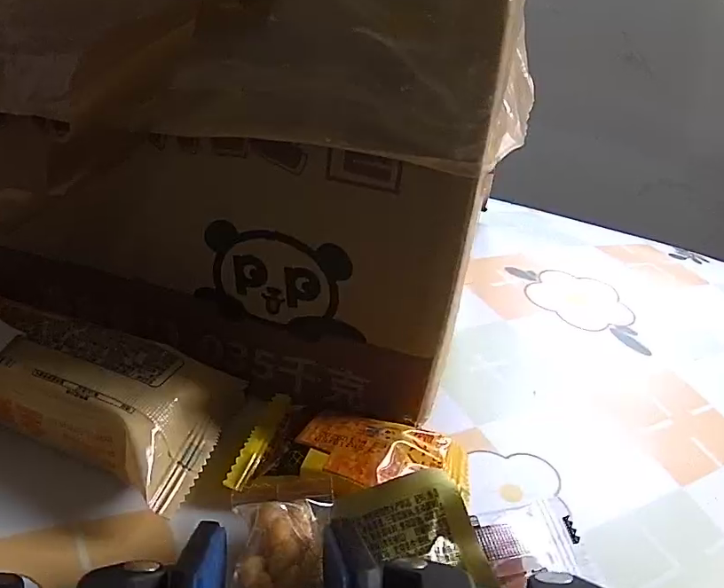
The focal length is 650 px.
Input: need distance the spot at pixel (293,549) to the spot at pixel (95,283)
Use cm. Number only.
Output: 13.7
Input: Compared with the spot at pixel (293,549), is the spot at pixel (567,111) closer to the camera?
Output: no
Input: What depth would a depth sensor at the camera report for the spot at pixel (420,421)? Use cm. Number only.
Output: 21.4
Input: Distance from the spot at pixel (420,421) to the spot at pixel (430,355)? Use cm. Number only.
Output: 2.8
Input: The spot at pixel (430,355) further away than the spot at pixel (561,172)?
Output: no
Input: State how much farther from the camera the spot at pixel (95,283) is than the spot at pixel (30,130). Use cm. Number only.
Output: 3.6
